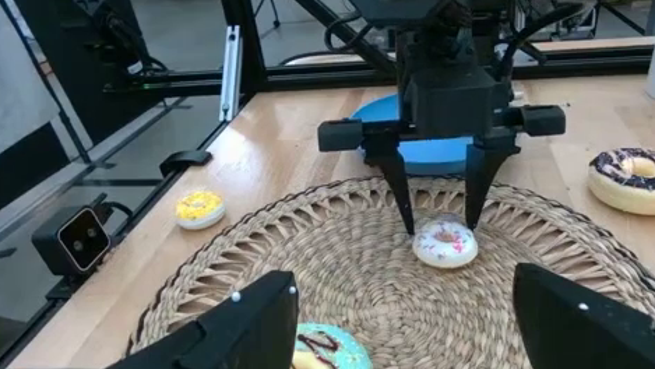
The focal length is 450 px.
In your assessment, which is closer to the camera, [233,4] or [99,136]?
[233,4]

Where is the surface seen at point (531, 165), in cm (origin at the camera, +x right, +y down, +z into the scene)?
(20.9, -1.9, 45.1)

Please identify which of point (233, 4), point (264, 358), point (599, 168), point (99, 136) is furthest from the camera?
point (99, 136)

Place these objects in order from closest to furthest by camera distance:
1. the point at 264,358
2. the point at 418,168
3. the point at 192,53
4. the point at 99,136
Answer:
1. the point at 264,358
2. the point at 418,168
3. the point at 99,136
4. the point at 192,53

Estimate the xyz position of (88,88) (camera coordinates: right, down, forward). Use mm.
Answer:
(-1405, -561, 2851)

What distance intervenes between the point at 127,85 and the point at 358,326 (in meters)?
0.701

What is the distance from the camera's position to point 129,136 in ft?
10.101

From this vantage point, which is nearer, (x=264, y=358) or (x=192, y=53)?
(x=264, y=358)

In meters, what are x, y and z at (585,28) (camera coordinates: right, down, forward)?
(1.187, -0.715, 2.022)

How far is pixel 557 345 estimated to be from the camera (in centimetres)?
8.1

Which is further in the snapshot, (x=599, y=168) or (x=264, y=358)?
(x=599, y=168)

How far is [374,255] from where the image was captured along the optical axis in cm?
35.4

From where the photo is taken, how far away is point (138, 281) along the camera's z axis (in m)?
0.379

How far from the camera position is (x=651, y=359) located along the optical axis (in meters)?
0.058

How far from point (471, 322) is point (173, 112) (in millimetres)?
3376

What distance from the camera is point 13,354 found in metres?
0.330

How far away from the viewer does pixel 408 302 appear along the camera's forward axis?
1.008 feet

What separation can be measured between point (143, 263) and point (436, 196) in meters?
0.264

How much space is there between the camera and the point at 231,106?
0.677 metres

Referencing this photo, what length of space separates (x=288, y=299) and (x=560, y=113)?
0.286m

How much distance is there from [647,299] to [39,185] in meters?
2.878

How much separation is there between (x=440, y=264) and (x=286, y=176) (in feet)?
0.735

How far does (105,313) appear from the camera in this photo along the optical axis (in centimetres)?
35.2
